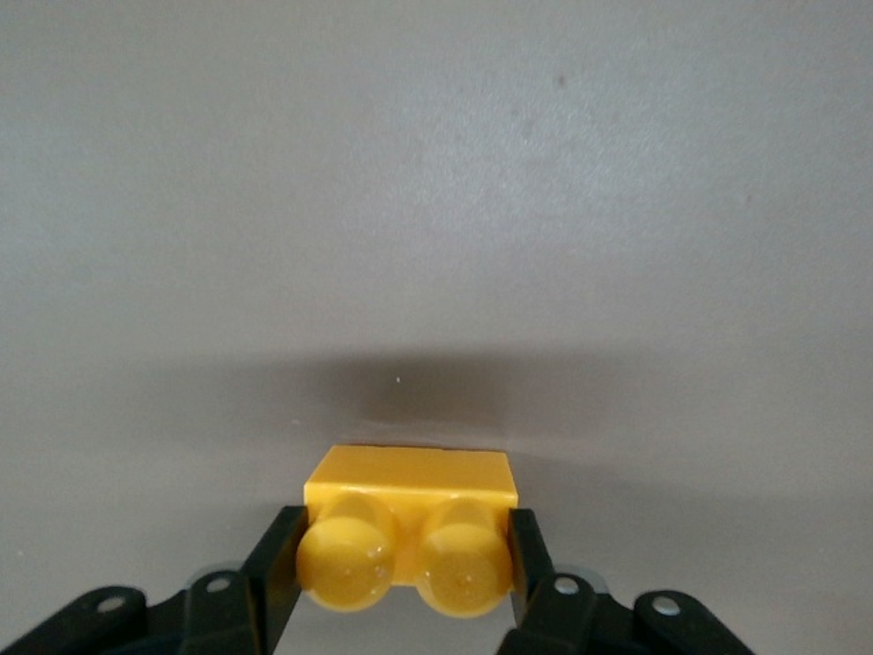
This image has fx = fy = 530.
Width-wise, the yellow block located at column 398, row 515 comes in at 2.1 inches.
